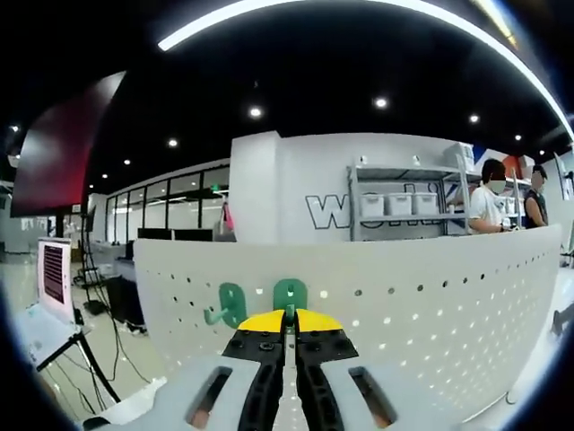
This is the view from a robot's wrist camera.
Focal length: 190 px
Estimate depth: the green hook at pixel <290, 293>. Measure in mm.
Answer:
129 mm.
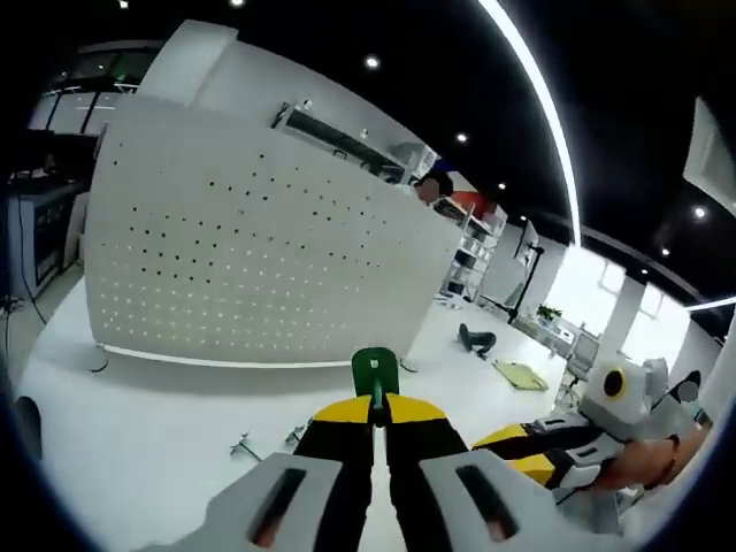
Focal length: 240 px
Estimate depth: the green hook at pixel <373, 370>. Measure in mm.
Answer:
126 mm.
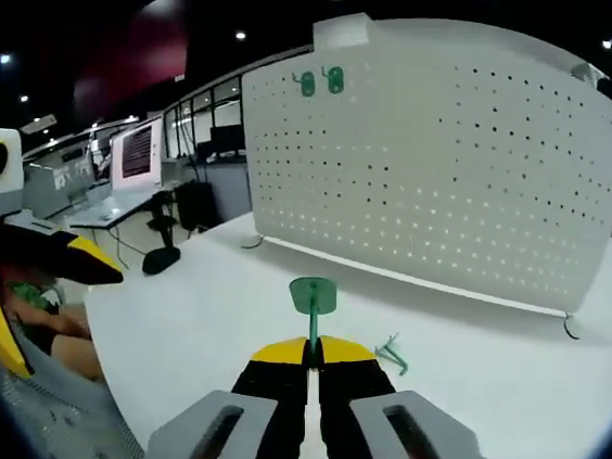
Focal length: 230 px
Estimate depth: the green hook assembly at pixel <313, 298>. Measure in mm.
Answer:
126 mm.
